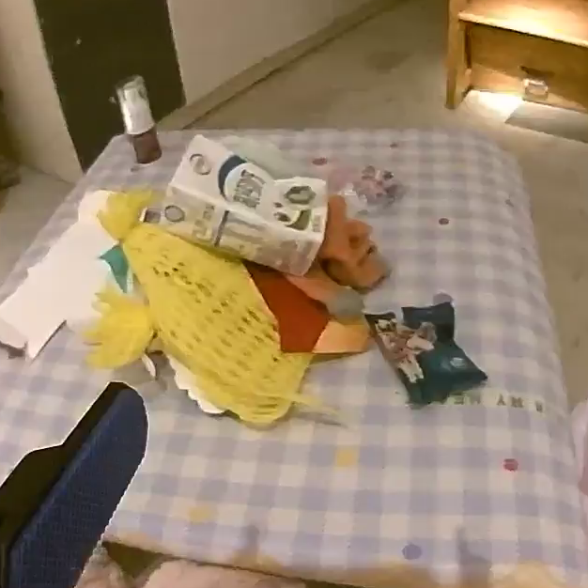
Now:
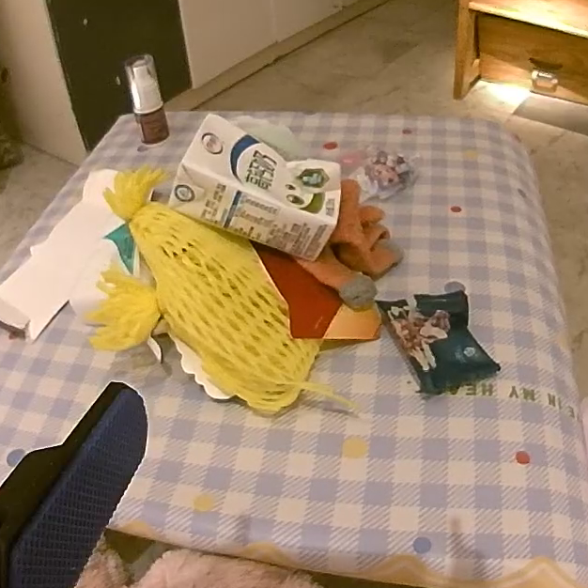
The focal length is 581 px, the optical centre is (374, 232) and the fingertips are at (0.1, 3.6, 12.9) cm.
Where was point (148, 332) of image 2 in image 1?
[143, 349]
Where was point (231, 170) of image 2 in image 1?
[219, 190]
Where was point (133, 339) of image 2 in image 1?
[129, 356]
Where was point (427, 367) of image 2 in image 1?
[415, 378]
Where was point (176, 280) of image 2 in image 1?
[168, 298]
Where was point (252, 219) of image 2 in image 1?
[241, 237]
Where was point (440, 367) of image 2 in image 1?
[428, 378]
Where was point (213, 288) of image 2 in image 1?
[204, 306]
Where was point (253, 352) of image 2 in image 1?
[244, 367]
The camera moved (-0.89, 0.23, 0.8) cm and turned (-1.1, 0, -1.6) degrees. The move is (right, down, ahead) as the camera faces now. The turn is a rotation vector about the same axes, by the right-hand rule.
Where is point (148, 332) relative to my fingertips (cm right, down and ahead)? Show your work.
Match in image 1: (143, 349)
Lens distortion: too large to triangulate
Estimated depth ≈ 32.9 cm
Right of the camera ≈ -13.7 cm
Down from the camera ≈ 6.0 cm
From the fingertips = (right, down, depth) - fingertips = (-13.7, 6.0, 32.9) - (0.1, 3.6, 12.9) = (-13.8, 2.4, 20.0) cm
Between the fingers? no
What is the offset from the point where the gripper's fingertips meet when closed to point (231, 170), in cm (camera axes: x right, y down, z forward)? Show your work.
Match in image 1: (219, 190)
Lens distortion: small
With the camera's turn undone = (219, 190) rotated by (1.1, 0, 1.6) degrees = (220, 174)
Disparity in x = 220 - 231 = -11 px
Pixels from centre = 220 - 374 = -154 px
Depth = (focal length * move right - pixels from centre * move ahead) / disparity = (581 * (-0.89) - (-154) * 0.8) / (-11) = (-517.09 - (-123.2)) / (-11) = -393.89 / (-11) = 35.8 cm
Right of the camera ≈ -9.1 cm
Down from the camera ≈ -3.9 cm
From the fingertips = (right, down, depth) - fingertips = (-9.1, -3.9, 35.8) - (0.1, 3.6, 12.9) = (-9.2, -7.5, 22.9) cm
Between the fingers? no
